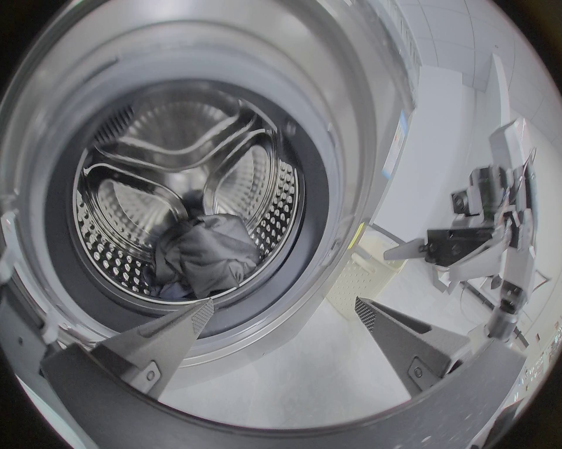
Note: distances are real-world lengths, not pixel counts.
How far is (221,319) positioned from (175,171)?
1.020 feet

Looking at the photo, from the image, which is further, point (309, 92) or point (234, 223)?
point (234, 223)

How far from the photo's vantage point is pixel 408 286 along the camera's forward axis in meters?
0.982

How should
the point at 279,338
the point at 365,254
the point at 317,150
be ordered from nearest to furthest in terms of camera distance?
the point at 317,150
the point at 279,338
the point at 365,254

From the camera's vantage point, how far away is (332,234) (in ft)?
0.677

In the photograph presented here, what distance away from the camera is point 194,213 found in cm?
34.0

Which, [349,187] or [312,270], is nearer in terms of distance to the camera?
[349,187]

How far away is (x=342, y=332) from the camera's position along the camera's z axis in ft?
1.825

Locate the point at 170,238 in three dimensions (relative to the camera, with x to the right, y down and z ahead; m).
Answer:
(-0.213, 0.027, 0.254)

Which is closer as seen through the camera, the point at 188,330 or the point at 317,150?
the point at 188,330

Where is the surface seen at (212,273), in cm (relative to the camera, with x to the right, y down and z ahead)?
(-11.7, 8.5, 24.0)

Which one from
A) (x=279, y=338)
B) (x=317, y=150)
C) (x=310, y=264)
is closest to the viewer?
(x=317, y=150)

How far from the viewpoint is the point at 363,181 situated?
19.0 cm

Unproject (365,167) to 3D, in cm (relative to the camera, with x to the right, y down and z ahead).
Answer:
(11.2, -7.4, 17.6)

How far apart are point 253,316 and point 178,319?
196 millimetres

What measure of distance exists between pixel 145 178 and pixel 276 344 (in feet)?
1.871

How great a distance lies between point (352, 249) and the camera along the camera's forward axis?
0.963 feet

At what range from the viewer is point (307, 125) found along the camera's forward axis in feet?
0.317

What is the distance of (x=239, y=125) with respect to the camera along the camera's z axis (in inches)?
12.96

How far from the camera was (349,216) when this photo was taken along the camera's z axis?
221 millimetres

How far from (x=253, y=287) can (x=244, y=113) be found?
404 millimetres

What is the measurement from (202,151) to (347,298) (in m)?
0.764

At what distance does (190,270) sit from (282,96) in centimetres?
26.7
